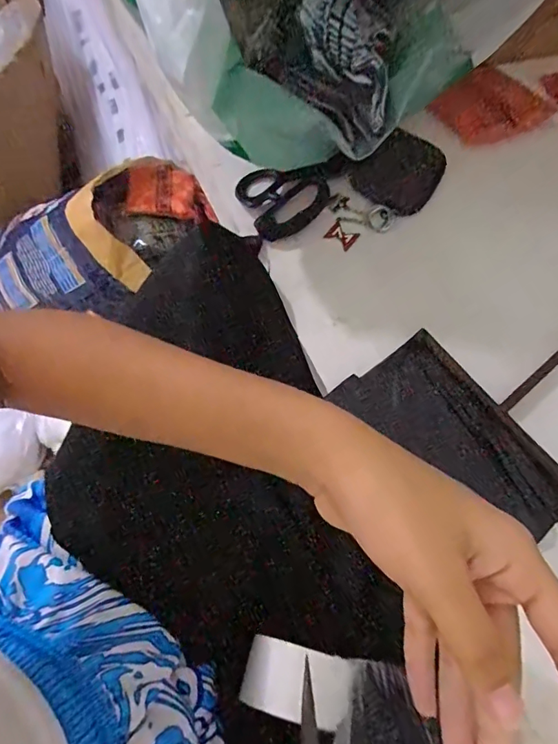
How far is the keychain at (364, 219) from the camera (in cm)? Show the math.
Edge pixels: (328, 205), (393, 223)
Physical size ≈ 7.2 cm
Size in the image = √((393 − 328)² + (223 − 205)²) = 67 px
Focal length ≈ 470 px
Depth = focal length × physical size ÷ size in the image = 470 × 7.2 ÷ 67 = 50.5 cm
